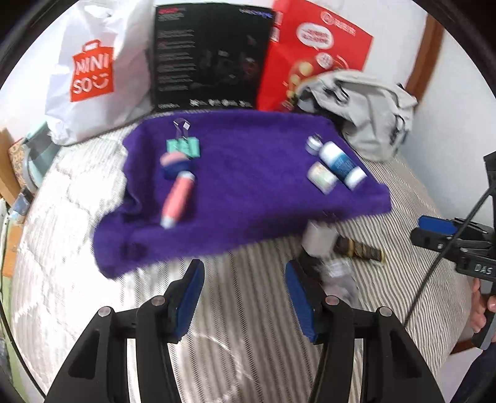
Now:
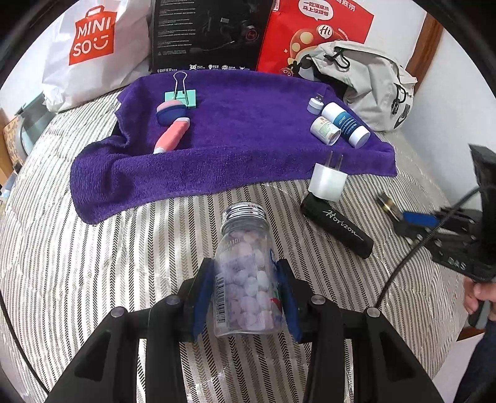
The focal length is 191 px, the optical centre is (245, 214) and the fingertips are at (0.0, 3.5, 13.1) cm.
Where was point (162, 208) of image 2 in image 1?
[174, 267]
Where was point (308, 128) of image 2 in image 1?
[306, 175]
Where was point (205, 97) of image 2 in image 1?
[207, 144]
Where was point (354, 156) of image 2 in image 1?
[349, 202]
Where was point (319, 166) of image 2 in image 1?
[311, 225]
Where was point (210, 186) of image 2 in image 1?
[214, 248]
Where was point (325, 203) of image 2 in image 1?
[317, 259]
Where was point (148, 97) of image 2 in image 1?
[152, 146]
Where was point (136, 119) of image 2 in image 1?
[143, 177]
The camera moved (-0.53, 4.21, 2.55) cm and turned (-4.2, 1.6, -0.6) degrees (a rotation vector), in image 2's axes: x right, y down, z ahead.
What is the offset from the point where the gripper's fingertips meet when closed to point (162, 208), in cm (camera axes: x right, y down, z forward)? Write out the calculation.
Same point in image 1: (174, 267)
Lens distortion: too large to triangulate
Depth by eye ≈ 14.2 cm
Right of the camera ≈ -6.6 cm
Down from the camera ≈ -0.5 cm
From the fingertips = (right, down, depth) - fingertips = (-6.6, -0.5, 14.2) - (0.0, 3.5, 13.1) = (-6.6, -4.0, 1.1) cm
Between the fingers? no
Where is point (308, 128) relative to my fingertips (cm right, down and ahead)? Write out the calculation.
Same point in image 1: (306, 175)
Lens distortion: too large to triangulate
Depth by eye ≈ 23.3 cm
Right of the camera ≈ 8.7 cm
Down from the camera ≈ -11.8 cm
From the fingertips = (right, down, depth) - fingertips = (8.7, -11.8, 23.3) - (0.0, 3.5, 13.1) = (8.7, -15.3, 10.2) cm
Between the fingers? no
